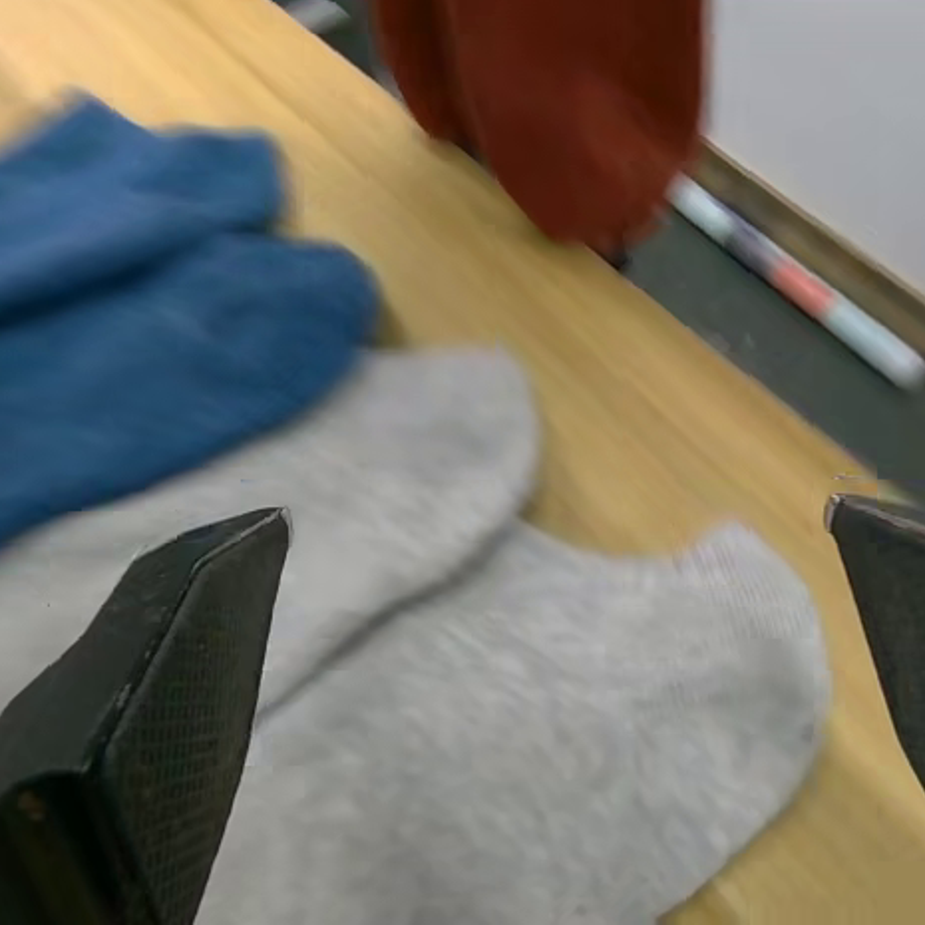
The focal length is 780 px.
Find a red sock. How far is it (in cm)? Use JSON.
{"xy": [546, 80], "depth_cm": 23.7}
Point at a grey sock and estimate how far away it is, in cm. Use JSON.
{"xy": [536, 748], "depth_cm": 16.1}
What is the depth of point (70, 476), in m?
0.189
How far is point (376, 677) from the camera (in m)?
0.168
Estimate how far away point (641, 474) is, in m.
0.206
